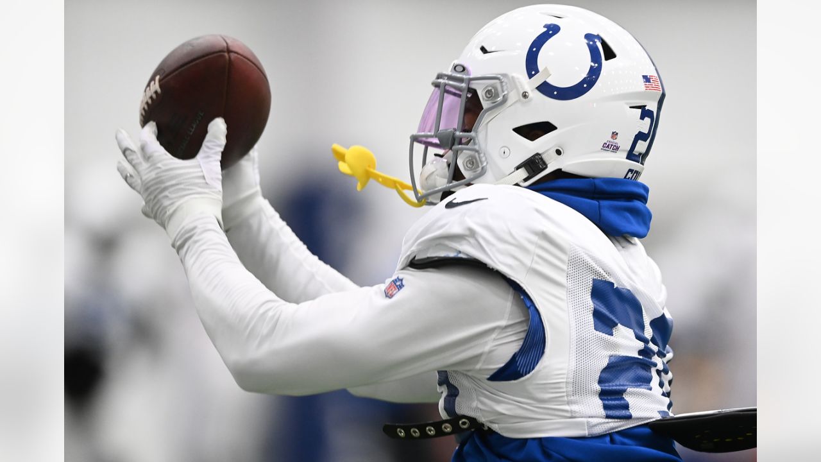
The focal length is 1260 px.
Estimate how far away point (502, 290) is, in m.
1.468
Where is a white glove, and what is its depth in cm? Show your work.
Pixel: (174, 177)
Endpoints: (117, 143), (222, 194)
Apparent size = √((222 - 117)² + (194 - 143)²) = 117 px
Real size ≈ 16.3 cm
Depth = focal length · real size / apparent size = 1260 · 16.3 / 117 = 175.5 cm
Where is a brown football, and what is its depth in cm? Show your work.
Pixel: (207, 97)
Endpoints: (140, 115), (266, 81)
Apparent size = √((266 - 140)² + (115 - 81)²) = 131 px
Real size ≈ 19.1 cm
Depth = focal length · real size / apparent size = 1260 · 19.1 / 131 = 183.7 cm
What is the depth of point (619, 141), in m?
1.650
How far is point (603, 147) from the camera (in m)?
1.641
